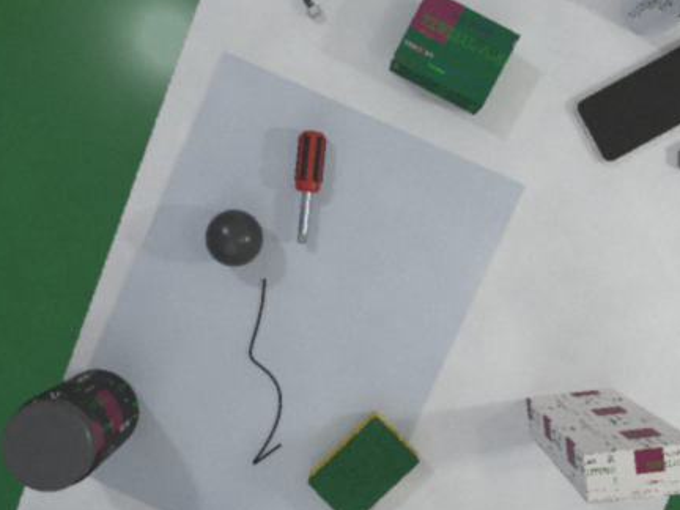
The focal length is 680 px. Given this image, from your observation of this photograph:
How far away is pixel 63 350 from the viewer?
1466mm

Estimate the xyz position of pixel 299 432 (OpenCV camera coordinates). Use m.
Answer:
(-0.042, 0.183, 0.703)

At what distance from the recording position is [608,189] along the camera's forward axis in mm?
688

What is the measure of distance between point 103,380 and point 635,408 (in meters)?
0.503

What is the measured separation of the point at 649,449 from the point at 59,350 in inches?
49.90

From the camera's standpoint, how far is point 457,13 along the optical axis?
63.8 centimetres

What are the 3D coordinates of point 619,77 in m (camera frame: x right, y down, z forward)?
(0.275, -0.175, 0.676)

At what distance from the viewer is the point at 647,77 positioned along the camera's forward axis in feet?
2.212

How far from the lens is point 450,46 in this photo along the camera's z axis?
639 mm

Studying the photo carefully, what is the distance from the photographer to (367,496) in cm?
67.7

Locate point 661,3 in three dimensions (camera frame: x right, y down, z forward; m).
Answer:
(0.284, -0.222, 0.606)

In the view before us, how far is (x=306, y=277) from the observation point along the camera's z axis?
696 mm

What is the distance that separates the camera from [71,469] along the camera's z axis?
0.582 m

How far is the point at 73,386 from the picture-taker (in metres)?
0.625
